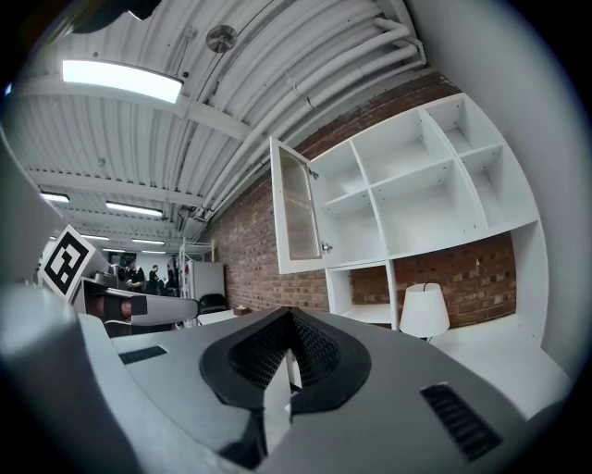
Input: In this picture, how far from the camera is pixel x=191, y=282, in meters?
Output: About 1.729 meters.
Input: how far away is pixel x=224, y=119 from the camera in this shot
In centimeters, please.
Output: About 111.1 centimeters.
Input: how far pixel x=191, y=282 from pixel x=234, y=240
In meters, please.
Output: About 0.916 meters.
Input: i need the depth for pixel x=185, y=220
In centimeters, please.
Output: About 290.9 centimeters.
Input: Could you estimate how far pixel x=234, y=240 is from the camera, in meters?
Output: About 2.065 meters.
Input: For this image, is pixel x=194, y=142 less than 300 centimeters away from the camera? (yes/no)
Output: Yes.
